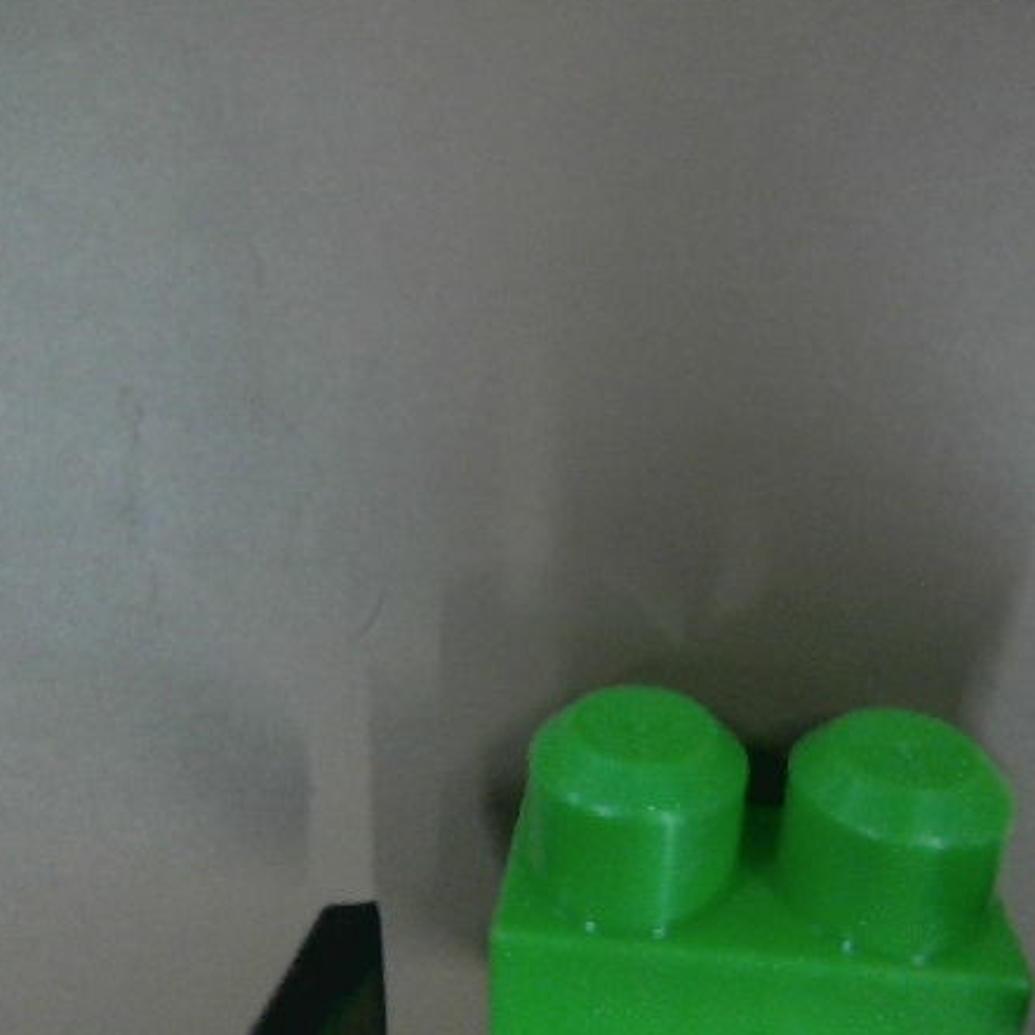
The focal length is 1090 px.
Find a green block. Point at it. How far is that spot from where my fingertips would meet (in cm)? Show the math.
Where the fingertips would meet: at (708, 923), depth ~ 16.0 cm
Green block: at (699, 942), depth ~ 12.5 cm
Forward = object depth - fingertip depth = 12.5 - 16.0 = -3.5 cm
Right of the fingertips ~ -0.4 cm
Down from the fingertips ~ -1.0 cm
Total distance = sqrt(forward**2 + right**2 + down**2) = sqrt((-3.5)**2 + (-0.4)**2 + (-1.0)**2) = 3.7 cm
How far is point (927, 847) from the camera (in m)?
0.121
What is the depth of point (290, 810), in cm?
16.1
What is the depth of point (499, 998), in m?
0.128
